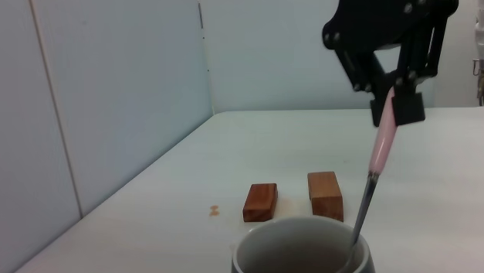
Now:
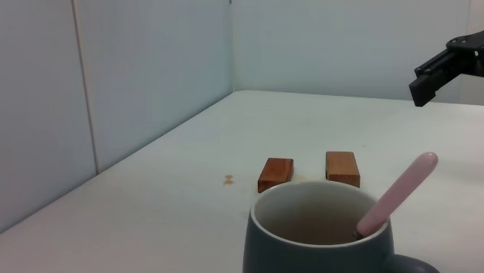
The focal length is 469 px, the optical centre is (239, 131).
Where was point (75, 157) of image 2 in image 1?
[56, 203]
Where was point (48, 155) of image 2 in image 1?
[28, 205]
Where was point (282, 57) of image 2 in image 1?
[258, 77]
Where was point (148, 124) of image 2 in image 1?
[129, 160]
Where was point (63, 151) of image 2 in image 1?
[44, 200]
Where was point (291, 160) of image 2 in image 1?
[274, 185]
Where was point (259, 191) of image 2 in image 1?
[245, 221]
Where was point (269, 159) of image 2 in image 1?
[252, 186]
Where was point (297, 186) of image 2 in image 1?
[278, 224]
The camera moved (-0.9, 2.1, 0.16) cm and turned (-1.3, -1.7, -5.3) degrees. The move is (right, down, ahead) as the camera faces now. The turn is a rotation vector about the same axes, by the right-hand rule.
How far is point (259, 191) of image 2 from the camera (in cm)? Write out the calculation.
In image 1: (245, 221)
Lens distortion: small
Without the rotation = (245, 221) rotated by (1.3, 1.7, 5.3) degrees = (251, 211)
Disparity in y = 211 − 191 = 20 px
Pixels from centre = 211 − 131 = 80 px
Depth = (focal length × move down − pixels from centre × move ahead) ÷ disparity = (469 × 2.1 − 80 × 0.16) ÷ 20 = (984.9 − 12.8) ÷ 20 = 972.1 ÷ 20 = 48.6 cm
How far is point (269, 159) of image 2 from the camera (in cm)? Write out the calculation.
In image 1: (252, 186)
Lens distortion: small
Without the rotation = (252, 186) rotated by (1.3, 1.7, 5.3) degrees = (261, 177)
Disparity in y = 177 − 159 = 18 px
Pixels from centre = 177 − 131 = 46 px
Depth = (focal length × move down − pixels from centre × move ahead) ÷ disparity = (469 × 2.1 − 46 × 0.16) ÷ 18 = (984.9 − 7.36) ÷ 18 = 977.54 ÷ 18 = 54.3 cm
